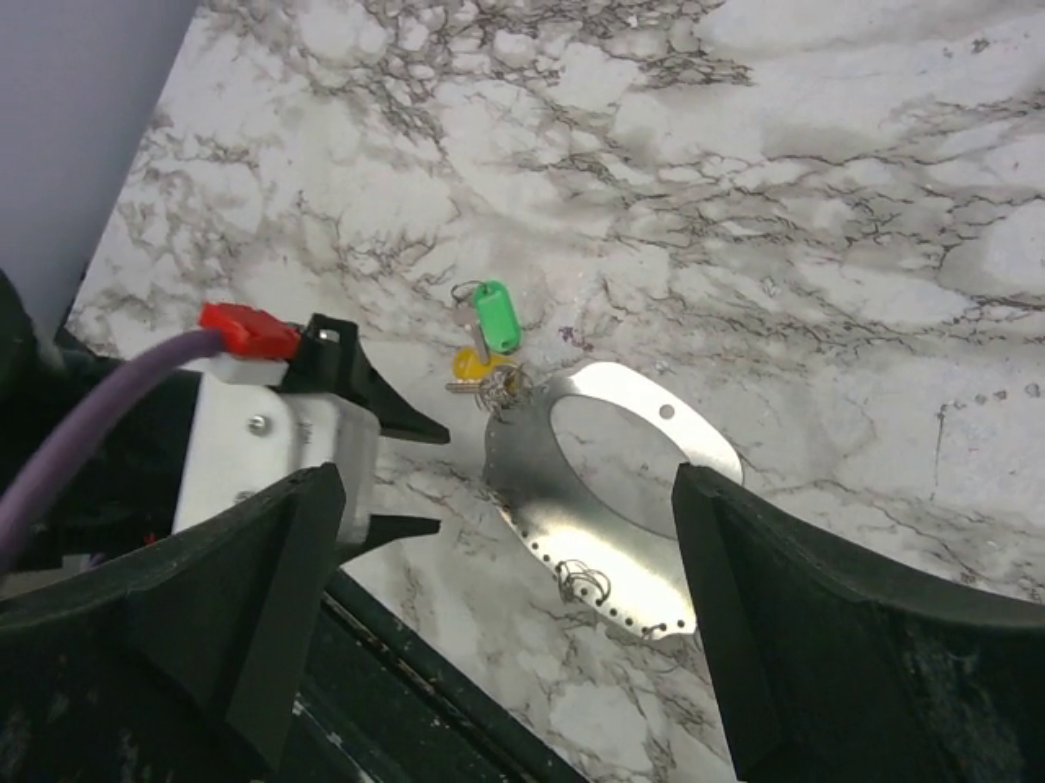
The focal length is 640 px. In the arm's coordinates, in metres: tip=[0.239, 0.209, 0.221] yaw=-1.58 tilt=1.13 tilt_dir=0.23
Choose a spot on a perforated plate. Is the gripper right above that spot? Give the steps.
Perforated plate: at (611, 563)
Where the gripper would land: (701, 502)
Offset right in the picture ~ -0.051 m
Offset up in the picture ~ -0.030 m
Picture right, in the arm's axes = (cos(yaw), sin(yaw)) = (cos(-1.58), sin(-1.58)) = (-0.009, -1.000)
Picture up, in the arm's axes = (-sin(yaw), cos(yaw)) = (1.000, -0.009)
Move = offset right * picture right + offset up * picture up = -0.051 * (-0.009, -1.000) + (-0.030) * (1.000, -0.009) = (-0.030, 0.051) m
New position = tip + move = (0.239, 0.209) + (-0.030, 0.051) = (0.209, 0.260) m
Length of the move = sqrt((-0.030)**2 + 0.051**2) = 0.059 m
Lined up (within 0.02 m)? 0.059 >= 0.02, so no
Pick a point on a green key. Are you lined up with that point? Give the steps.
Green key: at (492, 300)
Where the gripper would land: (701, 502)
Offset right in the picture ~ -0.118 m
Offset up in the picture ~ 0.127 m
Picture right, in the arm's axes = (cos(yaw), sin(yaw)) = (cos(-1.58), sin(-1.58)) = (-0.009, -1.000)
Picture up, in the arm's axes = (-sin(yaw), cos(yaw)) = (1.000, -0.009)
Move = offset right * picture right + offset up * picture up = -0.118 * (-0.009, -1.000) + 0.127 * (1.000, -0.009) = (0.128, 0.117) m
New position = tip + move = (0.239, 0.209) + (0.128, 0.117) = (0.367, 0.326) m
Length of the move = sqrt(0.128**2 + 0.117**2) = 0.173 m
Lined up (within 0.02 m)? 0.173 >= 0.02, so no
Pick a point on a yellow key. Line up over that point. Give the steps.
Yellow key: at (469, 367)
Where the gripper would land: (701, 502)
Offset right in the picture ~ -0.139 m
Offset up in the picture ~ 0.089 m
Picture right, in the arm's axes = (cos(yaw), sin(yaw)) = (cos(-1.58), sin(-1.58)) = (-0.009, -1.000)
Picture up, in the arm's axes = (-sin(yaw), cos(yaw)) = (1.000, -0.009)
Move = offset right * picture right + offset up * picture up = -0.139 * (-0.009, -1.000) + 0.089 * (1.000, -0.009) = (0.090, 0.138) m
New position = tip + move = (0.239, 0.209) + (0.090, 0.138) = (0.329, 0.347) m
Length of the move = sqrt(0.090**2 + 0.138**2) = 0.165 m
Lined up before moving (within 0.02 m)? 0.165 >= 0.02, so no
